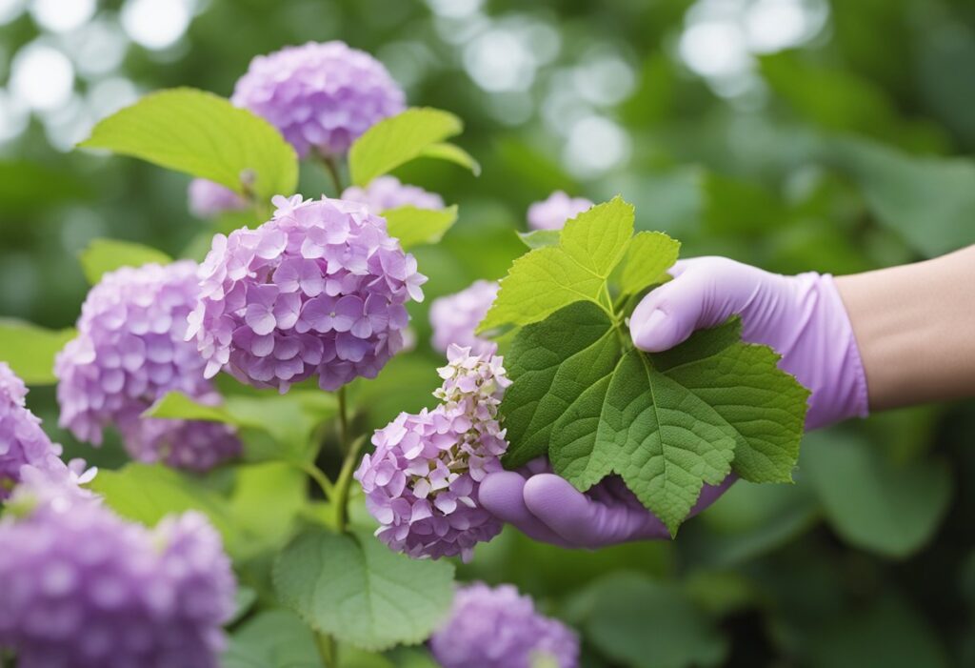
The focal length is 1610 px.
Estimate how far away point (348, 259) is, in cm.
63.2
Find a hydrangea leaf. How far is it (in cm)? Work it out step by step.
Position in the image: (650, 410)
Endpoints: (510, 389), (800, 433)
Span in the image = sqrt((800 - 510)^2 + (433 - 389)^2) = 293 px
Actual span ≈ 12.0 cm
Depth = focal length * actual span / span in the image = 1610 * 12.0 / 293 = 65.9 cm
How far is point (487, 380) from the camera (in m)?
0.65
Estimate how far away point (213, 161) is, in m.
0.76
